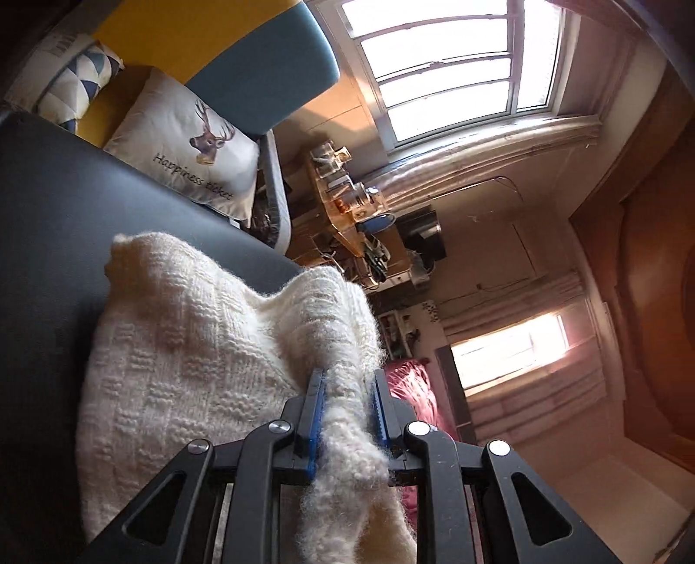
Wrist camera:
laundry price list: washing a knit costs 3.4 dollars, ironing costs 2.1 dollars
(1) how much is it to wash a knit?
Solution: 3.4 dollars
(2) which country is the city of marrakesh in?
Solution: morocco
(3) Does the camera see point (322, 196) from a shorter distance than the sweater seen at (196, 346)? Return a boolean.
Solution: false
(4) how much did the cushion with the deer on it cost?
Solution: can't tell from the photo
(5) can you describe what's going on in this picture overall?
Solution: a gripper is holding a cream knitted item over a dark surface in a lived-in room. there's a yellow and blue seat with cushions nearby, and a cluttered wooden table or shelf further back. daylight comes in through the windows, and the whole view is tilted.
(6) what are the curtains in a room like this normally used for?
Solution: blocking light and giving privacy
